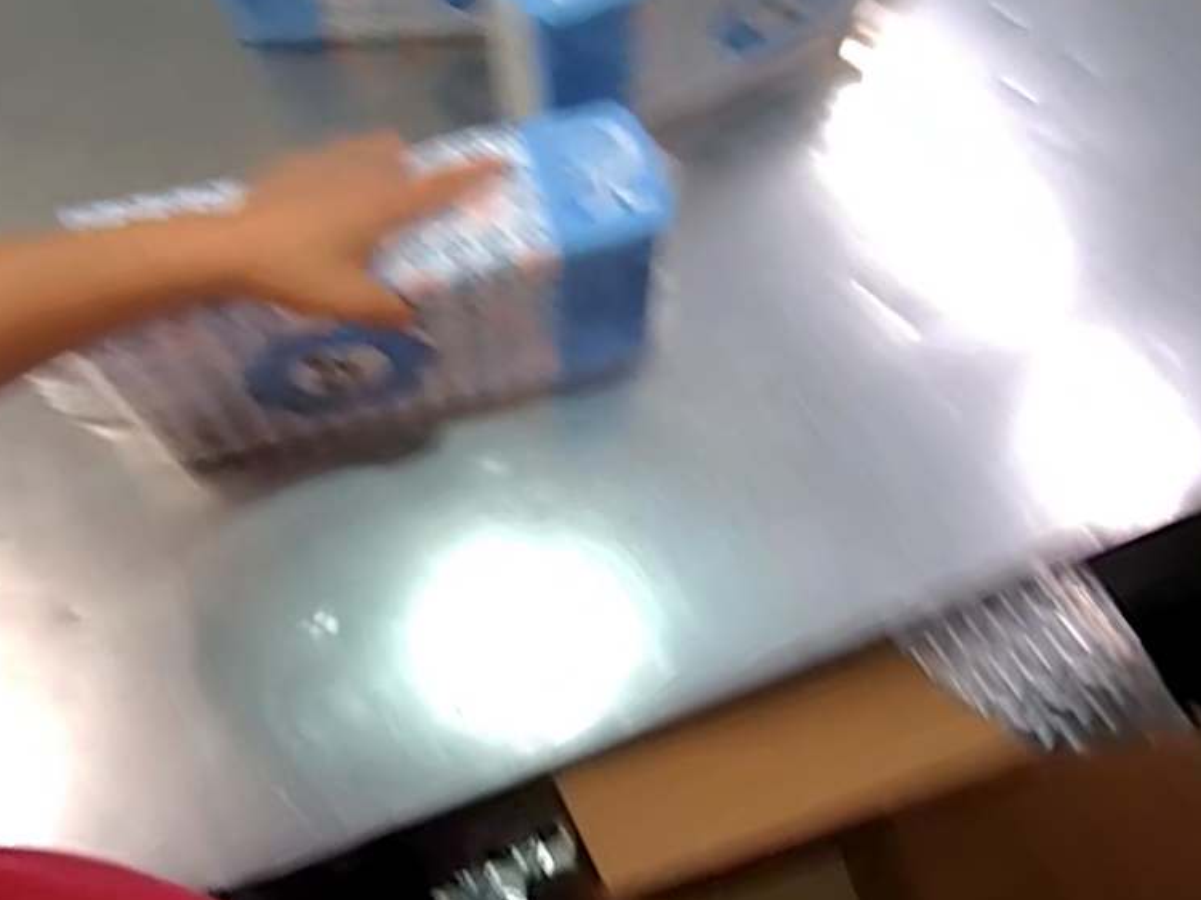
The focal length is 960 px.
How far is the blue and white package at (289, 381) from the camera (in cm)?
57.7
